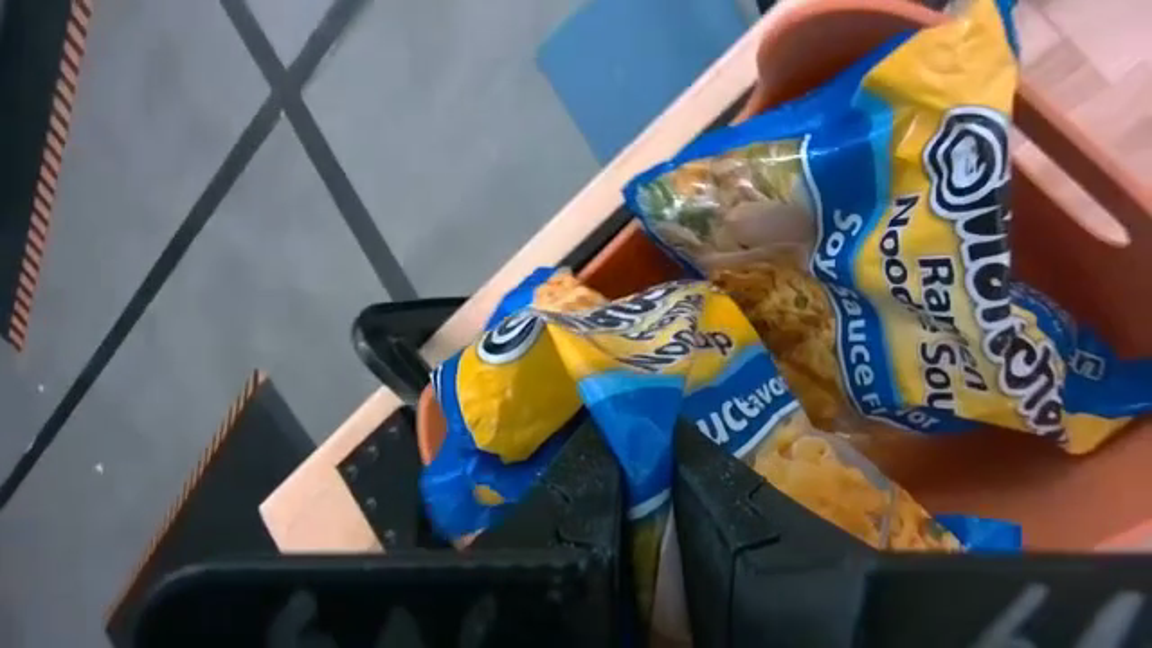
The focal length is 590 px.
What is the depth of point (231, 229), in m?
1.671
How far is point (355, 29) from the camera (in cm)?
138.0
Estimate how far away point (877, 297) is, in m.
0.150
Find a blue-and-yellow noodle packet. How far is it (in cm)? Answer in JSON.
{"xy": [830, 206], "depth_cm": 15.1}
